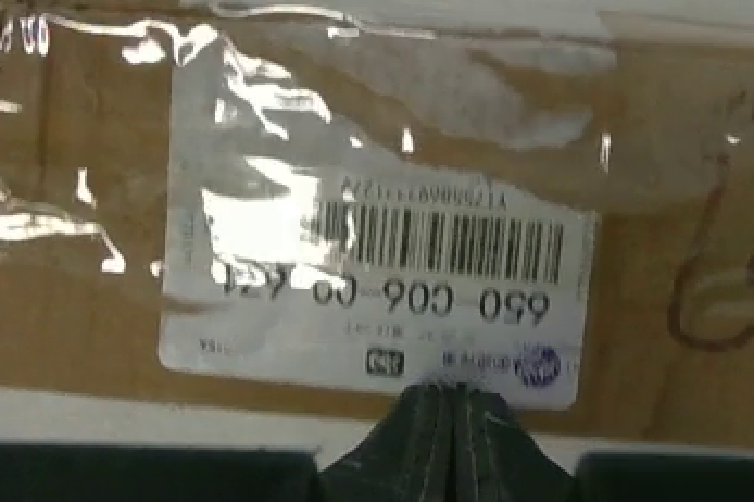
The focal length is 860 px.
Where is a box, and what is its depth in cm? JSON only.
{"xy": [198, 187], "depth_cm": 14.4}
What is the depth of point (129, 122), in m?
0.143
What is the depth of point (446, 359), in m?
0.145
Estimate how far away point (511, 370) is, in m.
0.145
